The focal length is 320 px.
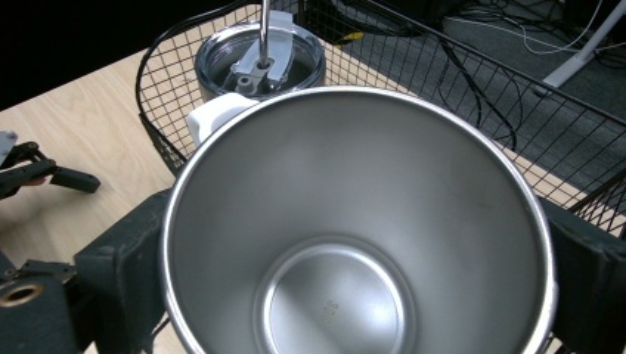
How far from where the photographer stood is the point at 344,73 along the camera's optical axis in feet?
1.605

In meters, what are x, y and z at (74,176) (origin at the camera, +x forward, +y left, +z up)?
(0.327, 0.244, 0.000)

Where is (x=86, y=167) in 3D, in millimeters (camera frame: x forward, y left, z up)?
(374, 265, 11)

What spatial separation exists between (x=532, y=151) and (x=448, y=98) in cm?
40.8

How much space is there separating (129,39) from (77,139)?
1.643 ft

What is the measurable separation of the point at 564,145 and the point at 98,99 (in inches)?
62.14

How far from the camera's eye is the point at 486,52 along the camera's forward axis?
5.323 feet

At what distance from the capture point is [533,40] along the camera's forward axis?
5.556 ft

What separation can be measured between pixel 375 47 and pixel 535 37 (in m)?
0.906

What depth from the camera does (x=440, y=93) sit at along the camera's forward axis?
1.465 meters

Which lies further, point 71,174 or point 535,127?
point 535,127

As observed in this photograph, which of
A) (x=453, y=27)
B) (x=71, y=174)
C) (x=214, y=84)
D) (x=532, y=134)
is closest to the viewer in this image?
(x=214, y=84)

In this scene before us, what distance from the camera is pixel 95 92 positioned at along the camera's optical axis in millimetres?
445

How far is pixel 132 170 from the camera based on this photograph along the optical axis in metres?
0.372

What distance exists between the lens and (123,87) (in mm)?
452

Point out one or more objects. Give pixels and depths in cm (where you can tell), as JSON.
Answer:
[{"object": "white handle", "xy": [214, 114]}, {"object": "clear lid", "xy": [279, 56]}, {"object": "metal straw", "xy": [263, 28], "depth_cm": 20.9}]

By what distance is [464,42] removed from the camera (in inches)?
65.77

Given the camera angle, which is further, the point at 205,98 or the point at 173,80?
the point at 173,80
